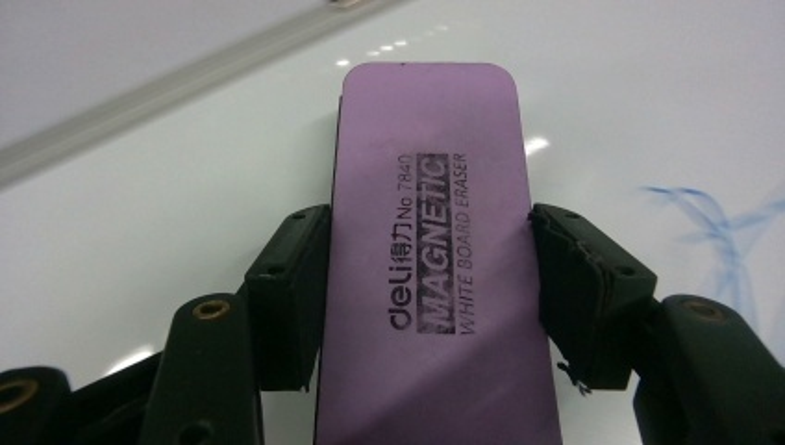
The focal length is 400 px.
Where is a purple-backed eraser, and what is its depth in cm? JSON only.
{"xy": [437, 377], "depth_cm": 7.7}
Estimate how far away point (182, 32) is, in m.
0.18
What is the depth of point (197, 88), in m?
0.15
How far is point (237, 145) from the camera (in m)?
0.14
